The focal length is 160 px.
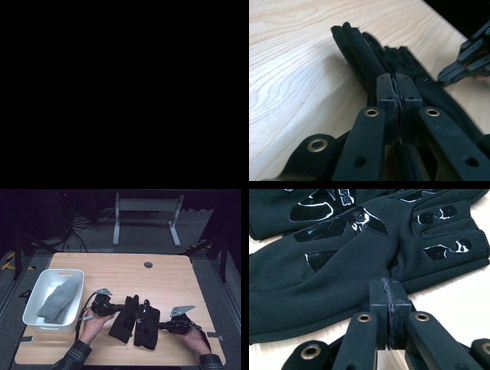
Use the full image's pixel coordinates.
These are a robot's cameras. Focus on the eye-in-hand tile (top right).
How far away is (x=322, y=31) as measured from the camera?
0.729ft

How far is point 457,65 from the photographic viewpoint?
0.237 metres

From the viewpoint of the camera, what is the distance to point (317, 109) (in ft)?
0.538

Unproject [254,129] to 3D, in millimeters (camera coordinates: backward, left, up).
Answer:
(-137, 92, -31)

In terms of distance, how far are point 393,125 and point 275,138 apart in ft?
0.348

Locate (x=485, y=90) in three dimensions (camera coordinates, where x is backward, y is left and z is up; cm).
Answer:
(-31.1, -23.5, 0.1)

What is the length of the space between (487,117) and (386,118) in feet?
0.874

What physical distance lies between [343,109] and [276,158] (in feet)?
0.230

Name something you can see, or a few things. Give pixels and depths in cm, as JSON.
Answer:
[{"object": "dark fabric", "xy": [361, 56], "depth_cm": 16.2}]

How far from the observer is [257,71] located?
16.3 cm

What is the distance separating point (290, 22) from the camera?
211 mm

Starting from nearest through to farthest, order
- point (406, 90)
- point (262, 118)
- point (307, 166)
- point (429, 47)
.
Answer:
point (307, 166) → point (406, 90) → point (262, 118) → point (429, 47)

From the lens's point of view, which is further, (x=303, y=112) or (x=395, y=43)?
(x=395, y=43)

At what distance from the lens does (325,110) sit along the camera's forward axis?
6.55 inches

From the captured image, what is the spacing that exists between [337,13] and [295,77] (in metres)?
0.134

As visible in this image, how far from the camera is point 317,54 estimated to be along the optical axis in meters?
0.200

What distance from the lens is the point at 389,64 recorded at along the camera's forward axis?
0.701ft

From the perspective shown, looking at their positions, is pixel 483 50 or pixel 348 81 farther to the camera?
pixel 483 50
